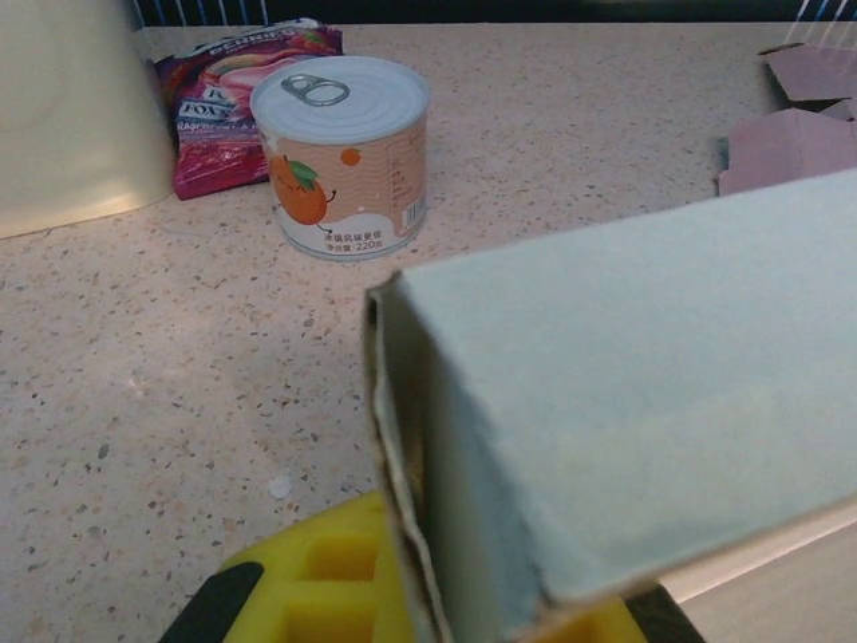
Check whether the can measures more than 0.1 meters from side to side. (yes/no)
no
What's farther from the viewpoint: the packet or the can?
packet
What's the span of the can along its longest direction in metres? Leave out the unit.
0.095
